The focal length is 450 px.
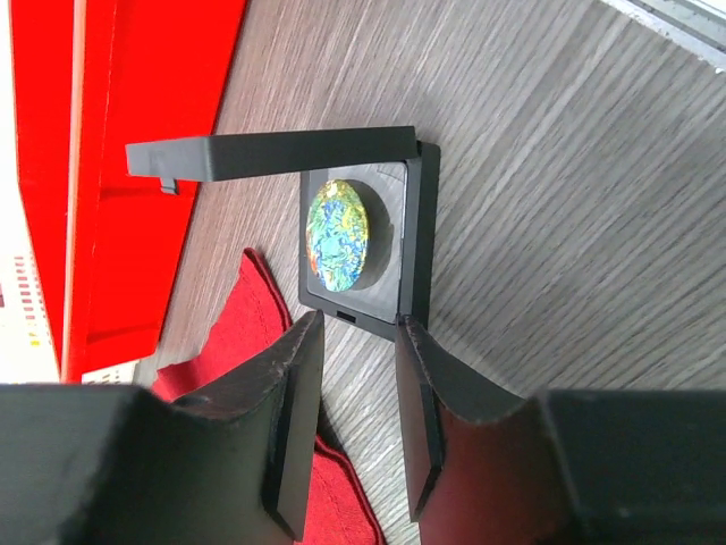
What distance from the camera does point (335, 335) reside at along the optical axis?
0.658 ft

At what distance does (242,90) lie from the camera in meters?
0.244

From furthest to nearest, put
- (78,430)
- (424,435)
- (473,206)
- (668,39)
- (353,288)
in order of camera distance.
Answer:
(353,288) → (473,206) → (668,39) → (424,435) → (78,430)

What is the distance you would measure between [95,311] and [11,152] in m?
0.309

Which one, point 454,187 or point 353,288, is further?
point 353,288

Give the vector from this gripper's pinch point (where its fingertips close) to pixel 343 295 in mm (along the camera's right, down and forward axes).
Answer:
(-6, -8, 29)

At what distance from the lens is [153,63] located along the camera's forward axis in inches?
8.51

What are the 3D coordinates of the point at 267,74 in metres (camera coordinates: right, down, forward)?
(-0.049, -0.100, 0.224)

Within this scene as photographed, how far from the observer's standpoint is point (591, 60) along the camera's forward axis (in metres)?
0.110

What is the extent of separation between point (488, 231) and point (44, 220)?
1.674 feet

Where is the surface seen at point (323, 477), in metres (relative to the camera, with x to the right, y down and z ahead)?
(-0.020, 0.099, 0.212)

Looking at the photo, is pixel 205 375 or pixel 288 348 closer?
pixel 288 348

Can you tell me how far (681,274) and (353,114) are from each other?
4.99 inches

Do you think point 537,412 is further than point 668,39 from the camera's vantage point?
No

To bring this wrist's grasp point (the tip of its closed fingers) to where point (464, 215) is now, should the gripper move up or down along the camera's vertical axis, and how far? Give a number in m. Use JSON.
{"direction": "up", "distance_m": 0.036}

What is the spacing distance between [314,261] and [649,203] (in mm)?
118

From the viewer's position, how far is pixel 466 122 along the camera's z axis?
0.139 metres

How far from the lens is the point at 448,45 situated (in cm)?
14.1

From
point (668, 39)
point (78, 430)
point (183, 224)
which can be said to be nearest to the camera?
point (78, 430)

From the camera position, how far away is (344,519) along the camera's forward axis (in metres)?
0.204

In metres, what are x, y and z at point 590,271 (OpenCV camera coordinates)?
(0.059, 0.000, 0.115)

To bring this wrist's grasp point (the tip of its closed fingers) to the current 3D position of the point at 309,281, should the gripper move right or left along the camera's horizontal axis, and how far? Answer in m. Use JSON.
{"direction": "left", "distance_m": 0.022}

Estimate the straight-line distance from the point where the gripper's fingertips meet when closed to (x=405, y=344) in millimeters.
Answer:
37

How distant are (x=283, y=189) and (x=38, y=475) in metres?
0.201

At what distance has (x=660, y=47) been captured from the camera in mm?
99

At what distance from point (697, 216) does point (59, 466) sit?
11.8 centimetres

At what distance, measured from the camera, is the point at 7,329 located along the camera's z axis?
39.2 centimetres
